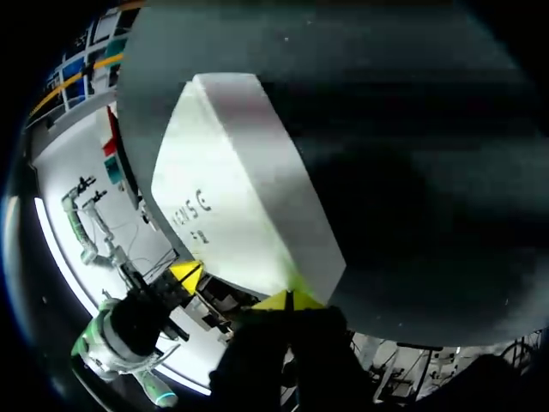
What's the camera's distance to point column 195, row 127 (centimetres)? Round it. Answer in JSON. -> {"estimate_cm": 7}
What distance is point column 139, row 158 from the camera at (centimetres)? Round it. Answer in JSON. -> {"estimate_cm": 33}
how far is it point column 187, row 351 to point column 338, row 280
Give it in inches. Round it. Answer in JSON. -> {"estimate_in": 149}
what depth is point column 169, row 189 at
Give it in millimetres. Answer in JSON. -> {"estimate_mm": 139}
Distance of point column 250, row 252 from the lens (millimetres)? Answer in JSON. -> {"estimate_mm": 107}
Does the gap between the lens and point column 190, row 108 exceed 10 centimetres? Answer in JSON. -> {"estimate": false}
